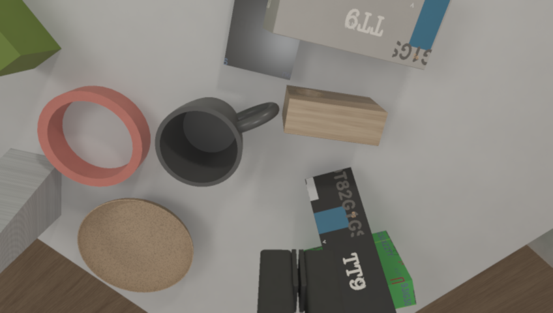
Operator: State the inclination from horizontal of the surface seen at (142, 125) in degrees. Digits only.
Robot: 90
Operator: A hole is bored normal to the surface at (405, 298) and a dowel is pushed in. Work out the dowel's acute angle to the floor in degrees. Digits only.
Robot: 90
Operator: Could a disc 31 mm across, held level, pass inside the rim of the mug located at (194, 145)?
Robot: Yep.
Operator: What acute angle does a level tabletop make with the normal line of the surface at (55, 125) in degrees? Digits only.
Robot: 0
